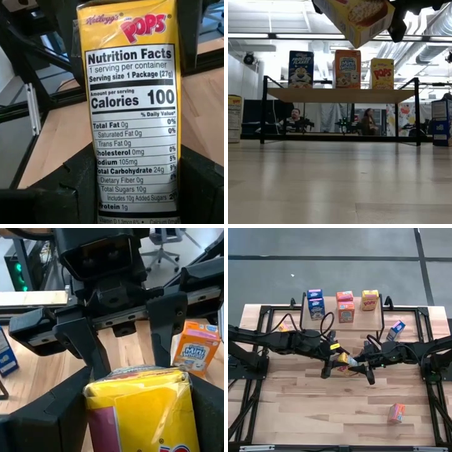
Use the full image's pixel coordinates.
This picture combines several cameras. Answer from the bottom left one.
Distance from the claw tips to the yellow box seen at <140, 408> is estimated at 3cm.
